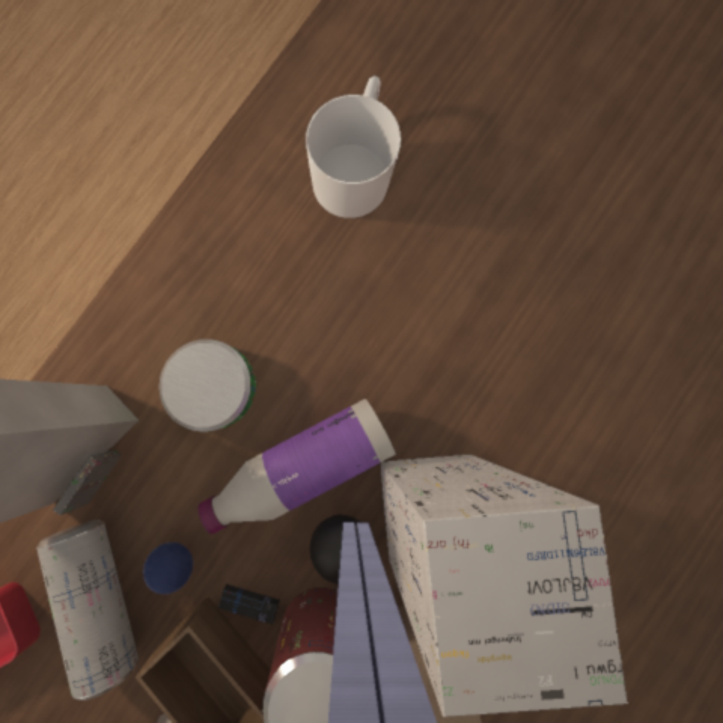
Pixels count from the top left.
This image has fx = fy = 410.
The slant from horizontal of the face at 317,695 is 0°.
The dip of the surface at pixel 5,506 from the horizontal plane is 90°.
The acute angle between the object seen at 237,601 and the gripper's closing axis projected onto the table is 14°.
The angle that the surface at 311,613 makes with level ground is 90°.
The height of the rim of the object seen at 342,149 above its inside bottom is 7 cm.
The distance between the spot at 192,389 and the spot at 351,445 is 15 cm.
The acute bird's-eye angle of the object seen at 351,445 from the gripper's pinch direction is 28°.
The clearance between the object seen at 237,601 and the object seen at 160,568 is 3 cm.
